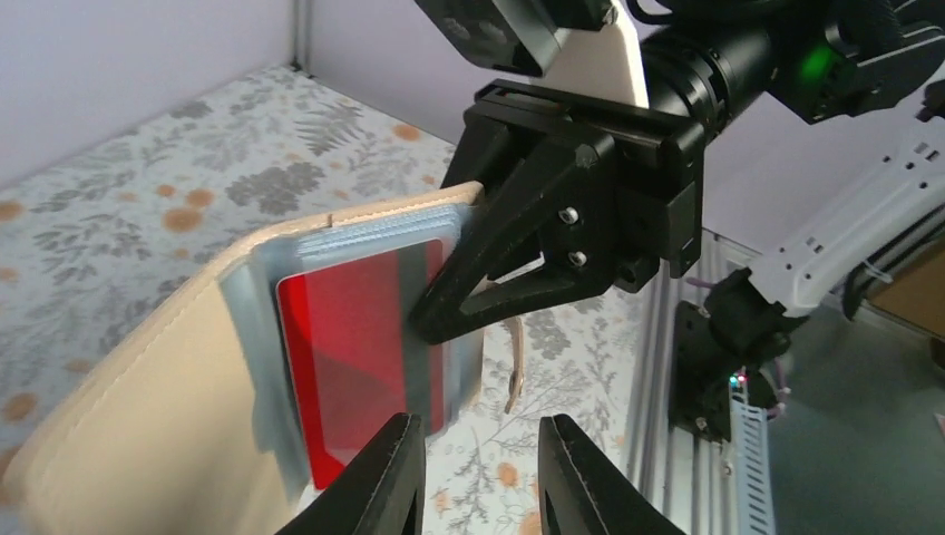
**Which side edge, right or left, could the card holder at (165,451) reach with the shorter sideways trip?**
left

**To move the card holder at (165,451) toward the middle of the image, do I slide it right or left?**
right

